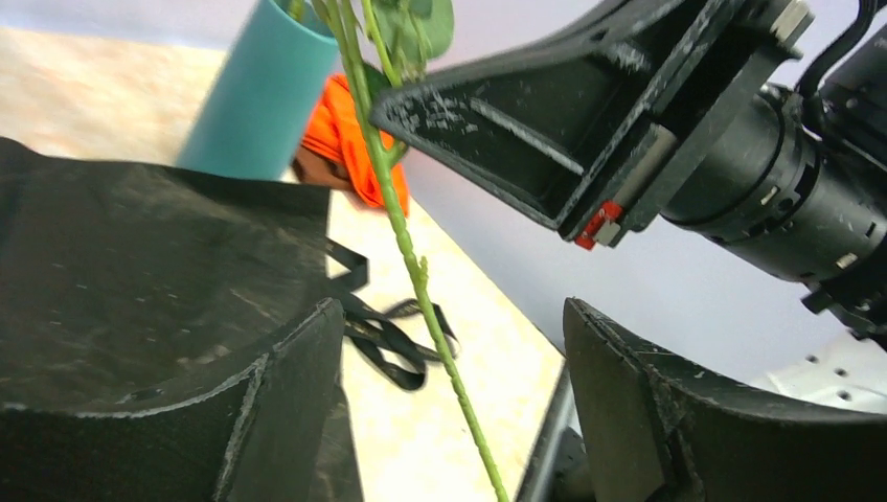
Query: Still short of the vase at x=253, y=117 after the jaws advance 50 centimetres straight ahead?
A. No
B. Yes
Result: A
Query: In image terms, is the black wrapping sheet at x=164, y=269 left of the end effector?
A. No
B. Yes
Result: B
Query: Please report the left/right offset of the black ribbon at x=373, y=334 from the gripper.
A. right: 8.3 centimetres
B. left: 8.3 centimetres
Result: B
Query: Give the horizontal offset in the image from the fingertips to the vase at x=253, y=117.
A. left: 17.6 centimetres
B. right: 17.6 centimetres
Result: A
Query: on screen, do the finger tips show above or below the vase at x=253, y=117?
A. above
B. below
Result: B
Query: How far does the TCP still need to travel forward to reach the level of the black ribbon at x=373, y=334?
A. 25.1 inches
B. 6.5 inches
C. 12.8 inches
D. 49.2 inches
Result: B
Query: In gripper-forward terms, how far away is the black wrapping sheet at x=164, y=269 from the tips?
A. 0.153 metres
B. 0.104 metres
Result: A
